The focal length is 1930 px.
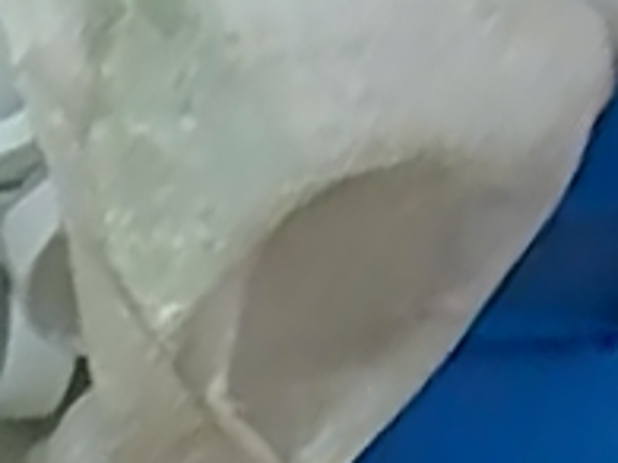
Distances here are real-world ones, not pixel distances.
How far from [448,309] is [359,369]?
2.1 centimetres

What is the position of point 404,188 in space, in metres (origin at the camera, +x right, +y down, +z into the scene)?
(0.016, -0.007, 0.338)

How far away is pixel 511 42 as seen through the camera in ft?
1.15

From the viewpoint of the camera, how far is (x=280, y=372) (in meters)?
0.36

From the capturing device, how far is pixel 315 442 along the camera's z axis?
1.218ft

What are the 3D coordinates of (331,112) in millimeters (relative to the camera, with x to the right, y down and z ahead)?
(3, -19, 311)

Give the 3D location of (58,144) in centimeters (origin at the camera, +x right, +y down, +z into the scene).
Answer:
(-3.8, -1.3, 29.5)

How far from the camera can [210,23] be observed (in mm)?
296

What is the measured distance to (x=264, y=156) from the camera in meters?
0.30

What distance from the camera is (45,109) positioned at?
11.56 inches

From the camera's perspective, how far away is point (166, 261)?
0.979ft

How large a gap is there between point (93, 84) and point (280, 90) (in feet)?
0.10

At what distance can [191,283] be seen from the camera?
0.982 ft

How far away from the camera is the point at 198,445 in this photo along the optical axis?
0.31 meters
